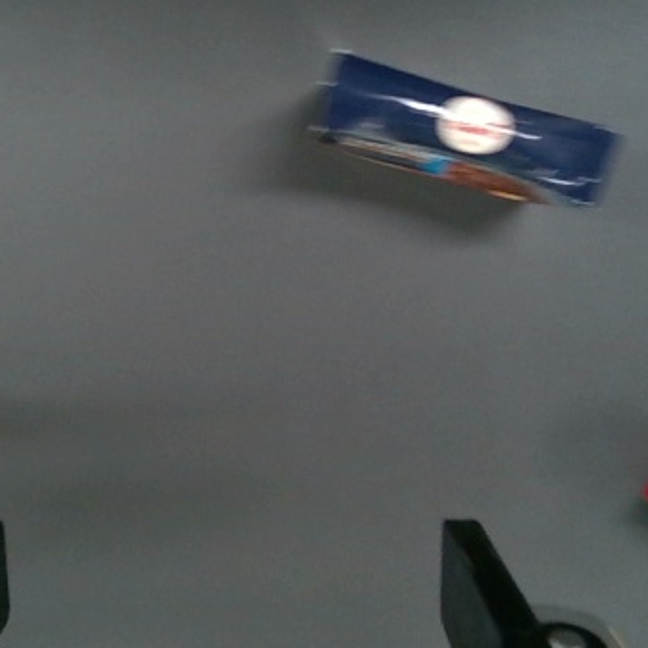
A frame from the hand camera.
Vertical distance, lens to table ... 519 millimetres.
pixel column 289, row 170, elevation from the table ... 0 millimetres.
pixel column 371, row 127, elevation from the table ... 124 millimetres.
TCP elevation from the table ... 371 millimetres.
